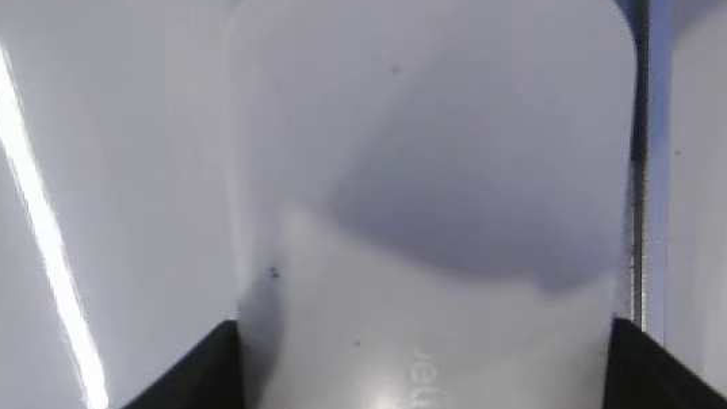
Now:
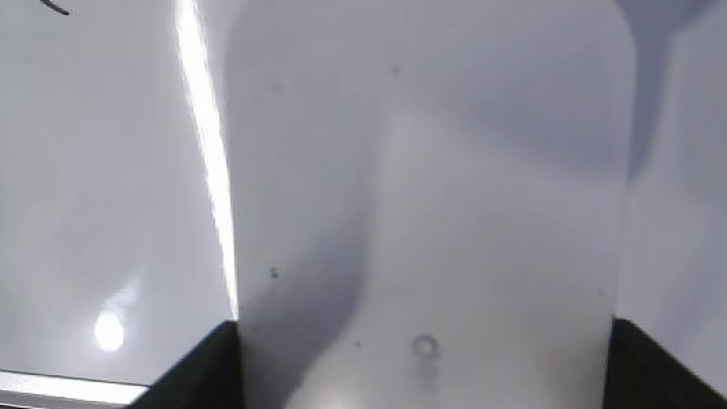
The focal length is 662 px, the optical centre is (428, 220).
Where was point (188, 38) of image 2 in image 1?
out of view
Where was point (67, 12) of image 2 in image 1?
out of view
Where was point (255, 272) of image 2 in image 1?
moved
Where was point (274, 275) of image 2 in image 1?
moved
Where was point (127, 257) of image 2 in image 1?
out of view
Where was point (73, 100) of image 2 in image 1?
out of view
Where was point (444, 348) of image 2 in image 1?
moved
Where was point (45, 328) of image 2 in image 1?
out of view
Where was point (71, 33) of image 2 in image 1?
out of view
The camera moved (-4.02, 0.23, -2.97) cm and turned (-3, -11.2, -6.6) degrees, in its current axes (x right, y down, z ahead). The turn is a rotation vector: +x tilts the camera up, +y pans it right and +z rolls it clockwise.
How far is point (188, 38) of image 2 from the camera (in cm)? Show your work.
In image 1: out of view, so can't triangulate
Depth by eye ≈ 20.5 cm
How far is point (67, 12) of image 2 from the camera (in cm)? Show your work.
In image 1: out of view, so can't triangulate
Depth by eye ≈ 21.0 cm
